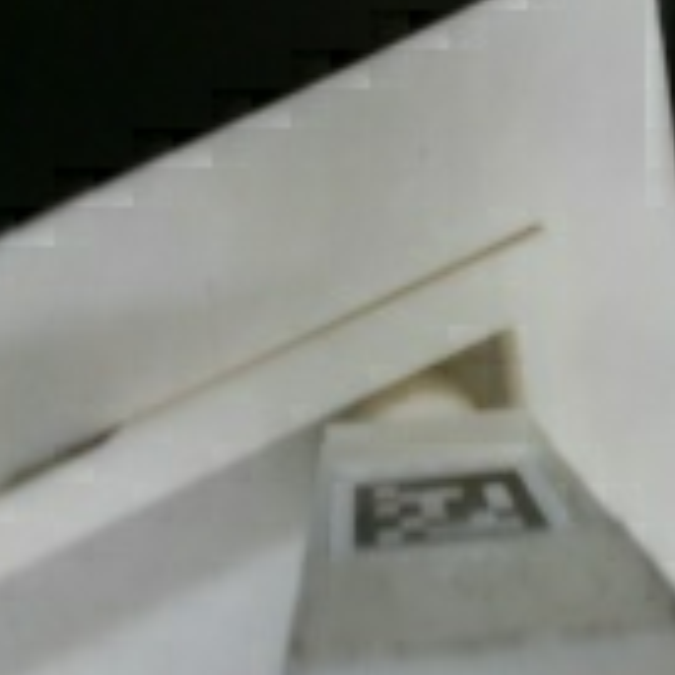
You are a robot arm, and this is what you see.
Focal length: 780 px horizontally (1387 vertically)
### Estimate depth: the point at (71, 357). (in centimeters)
13 cm

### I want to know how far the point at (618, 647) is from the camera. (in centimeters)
6 cm

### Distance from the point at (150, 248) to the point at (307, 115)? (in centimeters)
3 cm

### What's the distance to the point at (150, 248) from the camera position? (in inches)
5 in

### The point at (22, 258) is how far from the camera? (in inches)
5 in

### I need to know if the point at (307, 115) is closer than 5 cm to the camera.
no

